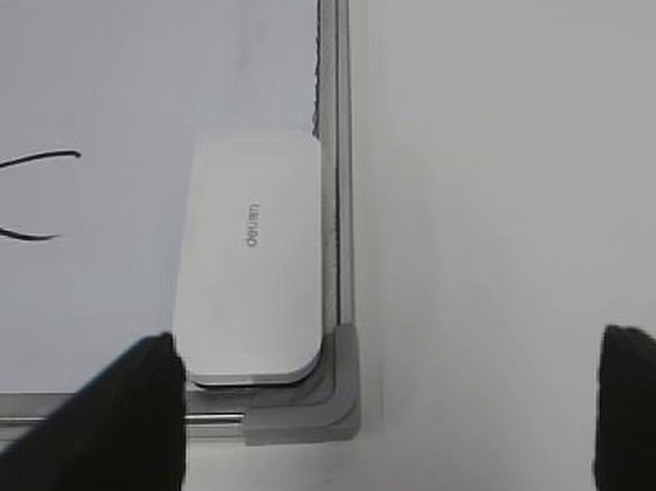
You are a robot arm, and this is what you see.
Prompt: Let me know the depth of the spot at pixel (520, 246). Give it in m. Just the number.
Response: 0.393

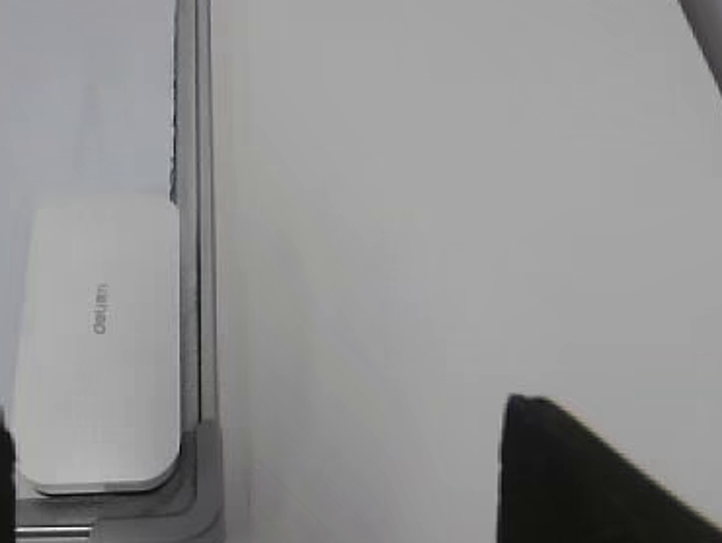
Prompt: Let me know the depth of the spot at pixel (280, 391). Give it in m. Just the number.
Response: 0.385

